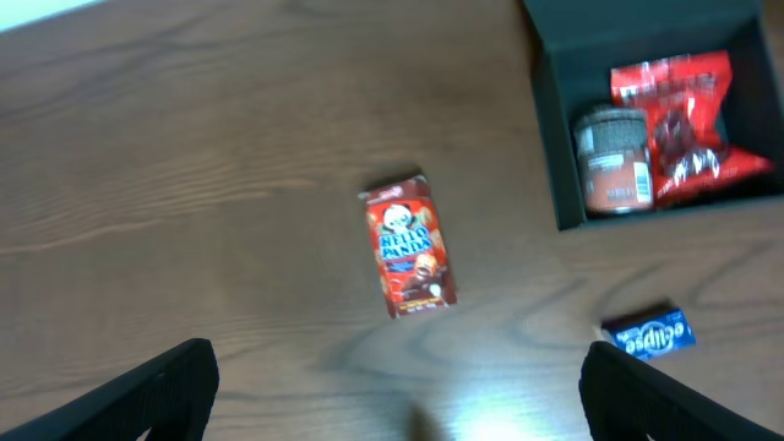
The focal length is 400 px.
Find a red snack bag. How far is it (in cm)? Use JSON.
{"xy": [676, 87], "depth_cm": 41.8}
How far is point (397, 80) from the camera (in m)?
0.506
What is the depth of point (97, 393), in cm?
6.7
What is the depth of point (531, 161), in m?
0.470
